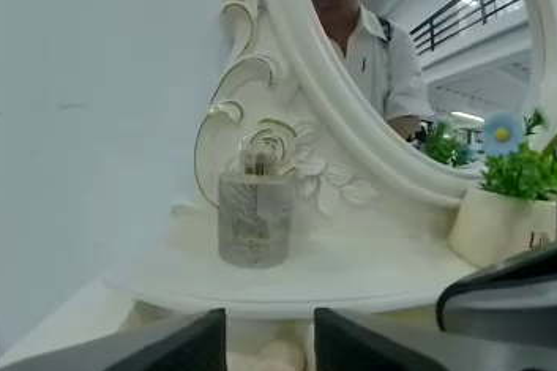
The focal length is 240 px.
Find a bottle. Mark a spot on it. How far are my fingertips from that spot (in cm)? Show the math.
Where the fingertips would meet: pixel (286, 299), depth ≈ 11.0 cm
Bottle: pixel (257, 198), depth ≈ 18.4 cm
Forward = object depth − fingertip depth = 18.4 − 11.0 = 7.4 cm
Right of the fingertips ≈ -1.7 cm
Down from the fingertips ≈ -4.7 cm
Total distance = √(forward² + right² + down²) = √(7.4² + (-1.7)² + (-4.7)²) = 8.9 cm
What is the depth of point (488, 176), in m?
0.194
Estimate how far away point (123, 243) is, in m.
0.333
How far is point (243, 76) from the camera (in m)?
0.248
